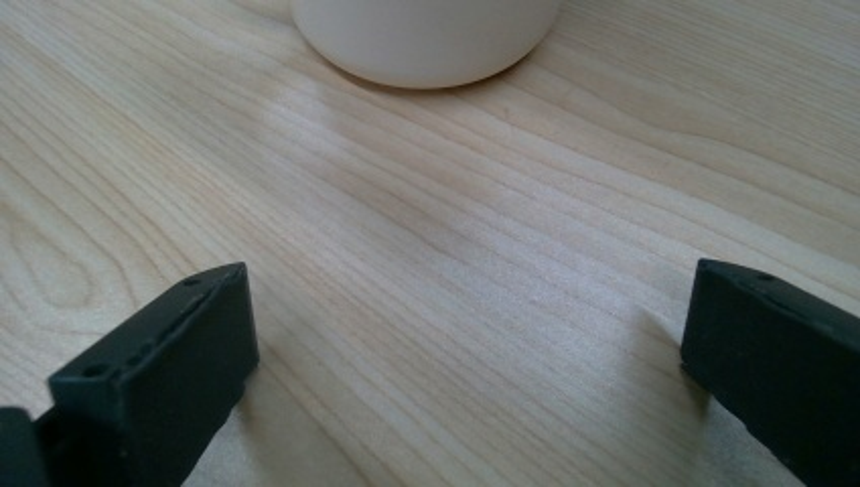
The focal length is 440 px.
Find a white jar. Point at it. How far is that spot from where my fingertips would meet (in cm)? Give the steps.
Where the fingertips would meet: pixel (463, 277), depth ≈ 11.2 cm
White jar: pixel (406, 43), depth ≈ 11.2 cm
Forward = object depth - fingertip depth = 11.2 - 11.2 = 0.0 cm
Right of the fingertips ≈ -1.5 cm
Down from the fingertips ≈ -6.0 cm
Straight-line distance = √(forward² + right² + down²) = √(0.0² + (-1.5)² + (-6.0)²) = 6.2 cm
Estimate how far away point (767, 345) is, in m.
0.066
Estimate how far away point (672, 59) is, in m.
0.136
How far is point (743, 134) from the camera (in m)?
0.123
